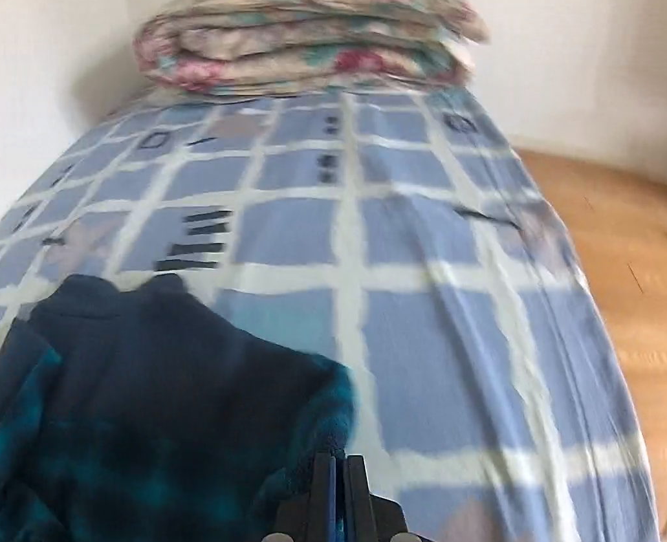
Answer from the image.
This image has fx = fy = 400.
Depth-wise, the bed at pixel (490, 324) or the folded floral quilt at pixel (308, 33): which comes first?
the bed
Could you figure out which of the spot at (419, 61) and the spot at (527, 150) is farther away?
the spot at (527, 150)
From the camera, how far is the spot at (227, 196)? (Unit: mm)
516 millimetres
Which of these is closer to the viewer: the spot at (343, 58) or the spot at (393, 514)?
the spot at (393, 514)
